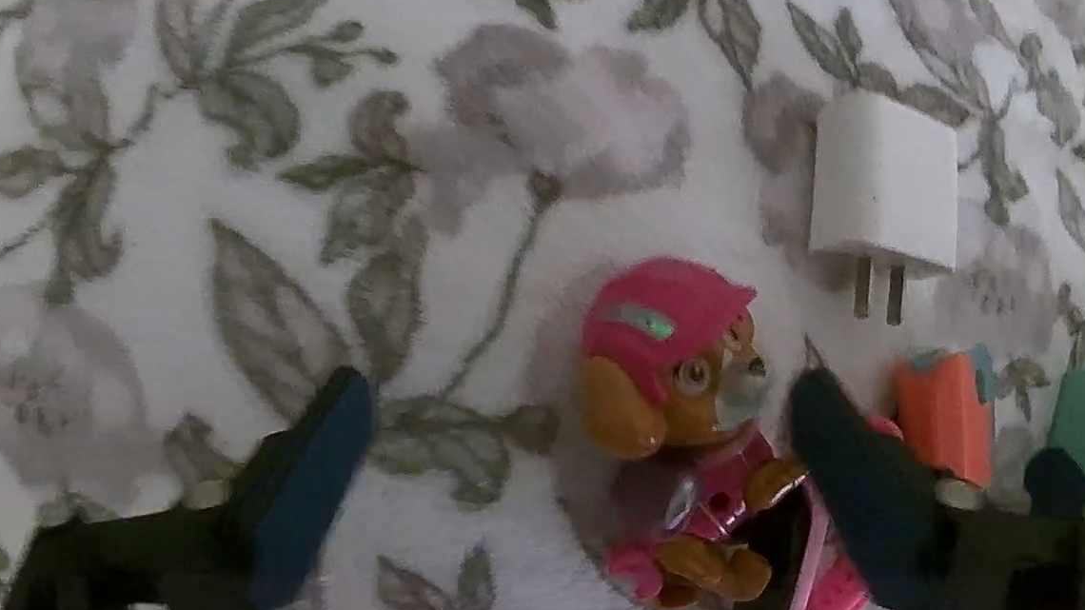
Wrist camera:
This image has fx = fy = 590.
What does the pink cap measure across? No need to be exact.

Probably around 1 inch.

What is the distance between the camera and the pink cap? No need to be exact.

Depth: 4 inches.

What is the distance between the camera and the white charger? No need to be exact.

It's roughly 5 inches from the lens.

